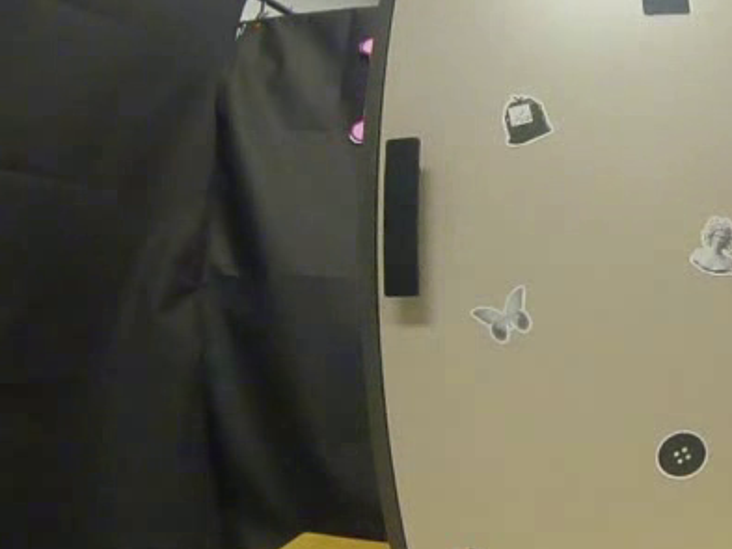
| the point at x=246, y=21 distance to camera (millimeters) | 1581 |
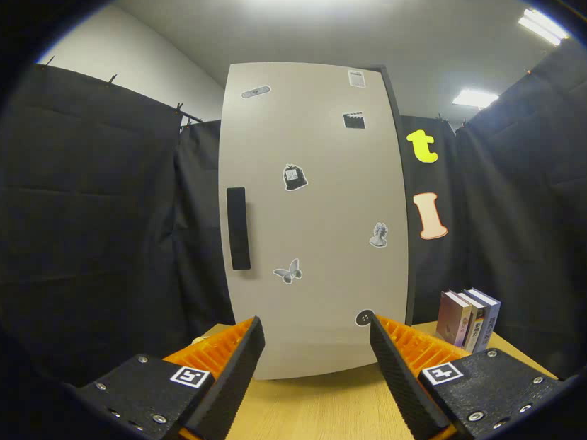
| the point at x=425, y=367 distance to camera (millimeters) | 72 |
